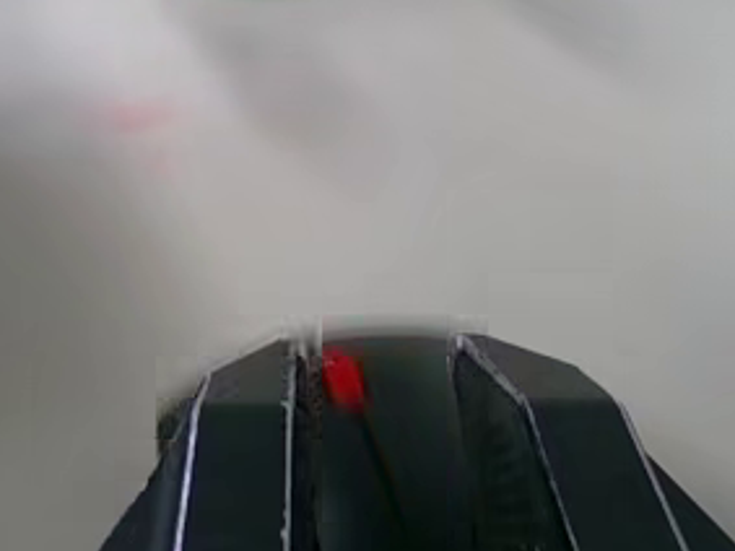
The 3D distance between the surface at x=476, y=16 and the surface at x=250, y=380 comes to 235 mm.
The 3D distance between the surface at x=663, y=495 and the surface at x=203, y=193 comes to 179 mm.
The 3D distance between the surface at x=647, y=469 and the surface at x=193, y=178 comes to 184 mm.
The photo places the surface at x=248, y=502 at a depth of 67 mm.
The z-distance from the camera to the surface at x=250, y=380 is 79 mm.
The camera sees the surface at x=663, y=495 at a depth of 70 mm.
